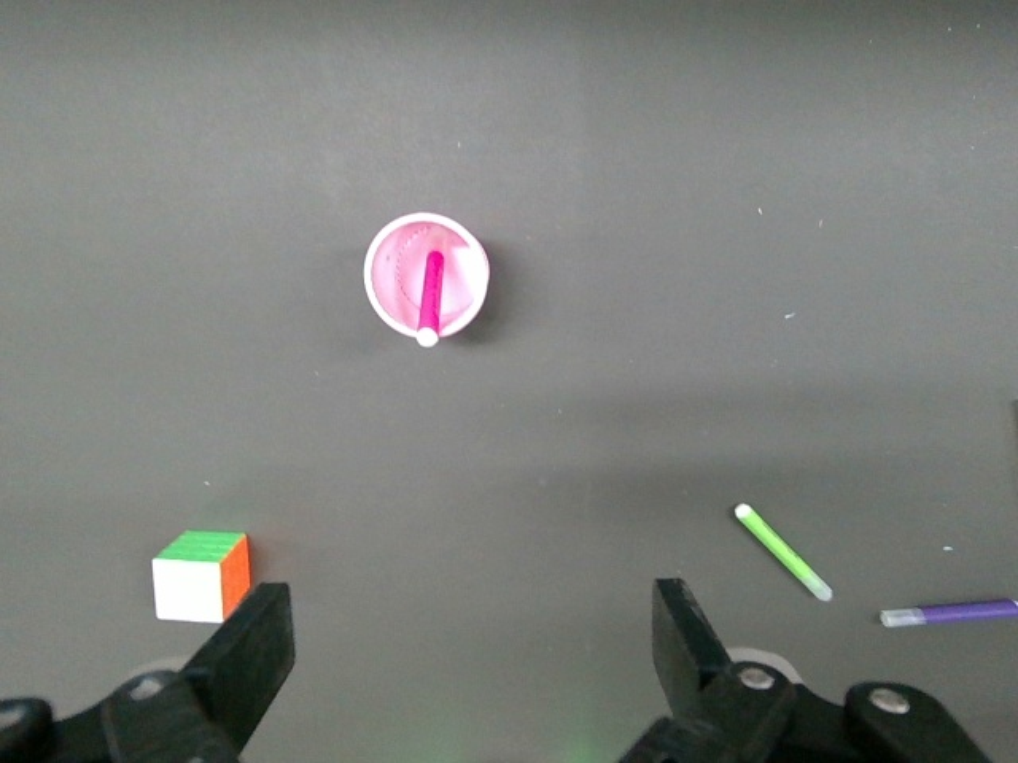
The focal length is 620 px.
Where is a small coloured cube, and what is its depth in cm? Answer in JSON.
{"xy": [202, 571], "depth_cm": 54.7}
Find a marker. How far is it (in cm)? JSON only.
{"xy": [751, 520], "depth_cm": 58.1}
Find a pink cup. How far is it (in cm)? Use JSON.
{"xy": [401, 277], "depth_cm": 53.9}
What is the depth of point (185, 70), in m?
0.51
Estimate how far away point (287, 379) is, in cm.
56.7
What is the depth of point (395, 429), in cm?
57.7
